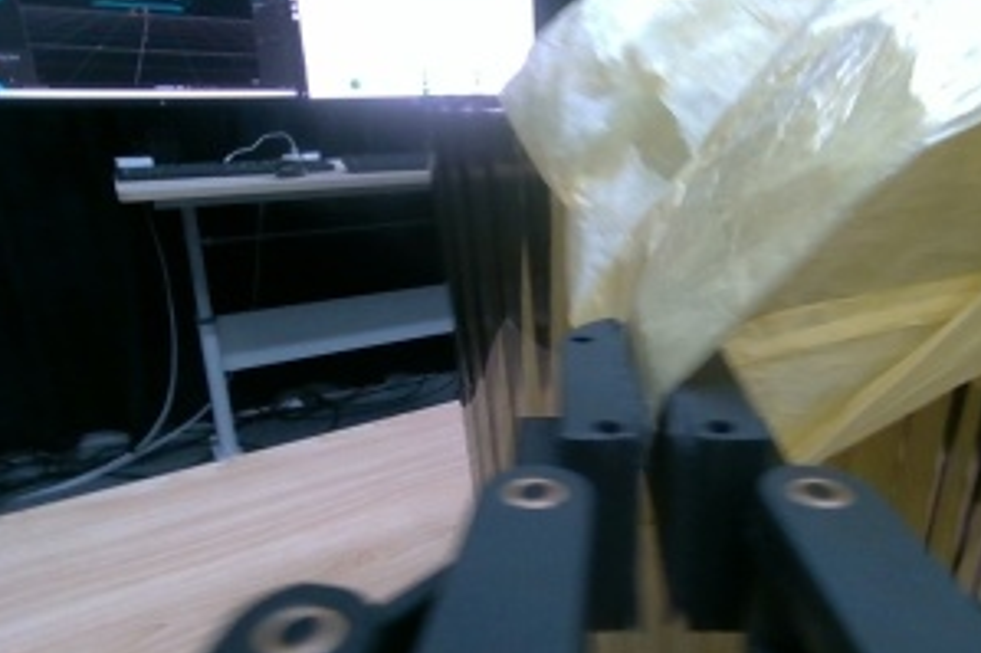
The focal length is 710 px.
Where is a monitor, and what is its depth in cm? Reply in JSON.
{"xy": [415, 21], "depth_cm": 173.6}
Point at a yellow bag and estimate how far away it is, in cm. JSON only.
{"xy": [887, 152], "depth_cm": 9.1}
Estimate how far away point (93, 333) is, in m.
1.78
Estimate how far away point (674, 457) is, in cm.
8.1
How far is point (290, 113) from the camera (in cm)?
181.1
